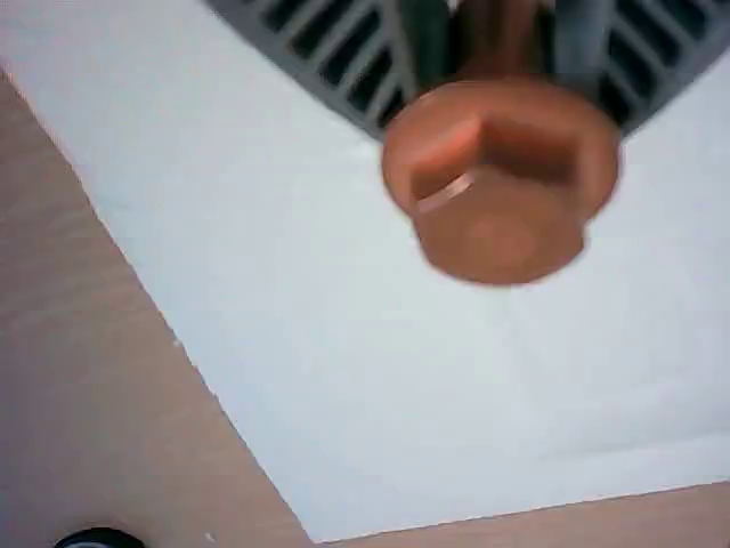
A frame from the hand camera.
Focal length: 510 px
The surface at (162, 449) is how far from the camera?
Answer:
8.8 in
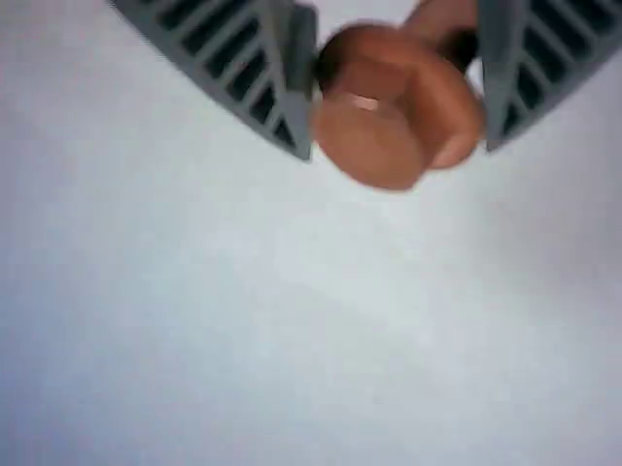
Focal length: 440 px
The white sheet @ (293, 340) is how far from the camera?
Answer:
7.7 in
